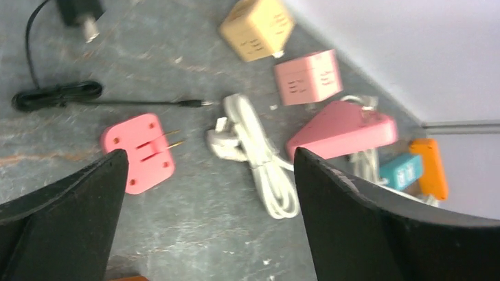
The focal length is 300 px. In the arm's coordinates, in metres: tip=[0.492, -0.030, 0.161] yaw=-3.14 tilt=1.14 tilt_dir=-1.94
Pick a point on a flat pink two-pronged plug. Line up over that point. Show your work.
Flat pink two-pronged plug: pixel (138, 152)
Spot straight below the gripper: (108, 155)
Gap right in the image ≈ 0.022 m
Gap up in the image ≈ 0.002 m
Image right, in the arm's axes = (cos(yaw), sin(yaw)) = (cos(-3.14), sin(-3.14)) = (-1.000, -0.002)
Image up, in the arm's axes = (-sin(yaw), cos(yaw)) = (0.002, -1.000)
Move = gap right × image right + gap up × image up = 0.022 × (-1.000, -0.002) + 0.002 × (0.002, -1.000) = (-0.022, -0.002) m
Goal = tip + move = (0.492, -0.030) + (-0.022, -0.002) = (0.470, -0.032) m
Length of the move = √((-0.022)² + (-0.002)²) = 0.022 m
Lined up before the move (within 0.02 m)? 0.022 ≥ 0.02, so no
